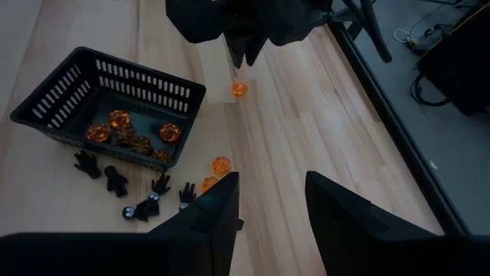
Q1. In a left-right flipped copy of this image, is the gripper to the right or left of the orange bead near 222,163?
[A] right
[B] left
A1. B

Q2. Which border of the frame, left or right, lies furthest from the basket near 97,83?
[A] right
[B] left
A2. A

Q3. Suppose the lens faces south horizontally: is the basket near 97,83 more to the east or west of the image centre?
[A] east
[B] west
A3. A

